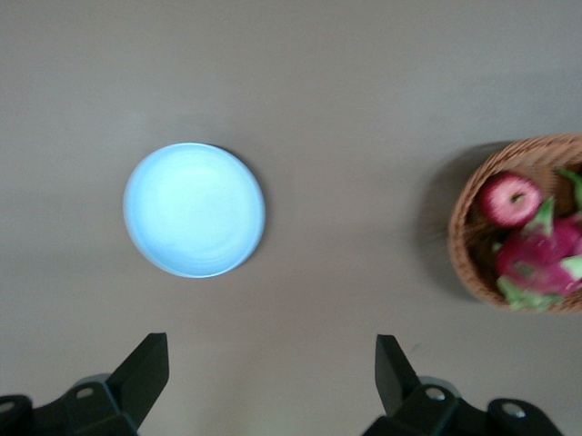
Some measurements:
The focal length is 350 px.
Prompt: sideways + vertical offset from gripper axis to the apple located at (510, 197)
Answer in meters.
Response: right 0.280, then up 0.068

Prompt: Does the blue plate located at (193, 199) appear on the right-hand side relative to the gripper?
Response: No.

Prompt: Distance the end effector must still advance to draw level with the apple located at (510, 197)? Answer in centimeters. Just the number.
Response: 27.9

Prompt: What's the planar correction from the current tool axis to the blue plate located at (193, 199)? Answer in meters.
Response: left 0.140, then up 0.064

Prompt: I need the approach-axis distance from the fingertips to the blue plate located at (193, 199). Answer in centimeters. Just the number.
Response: 36.6

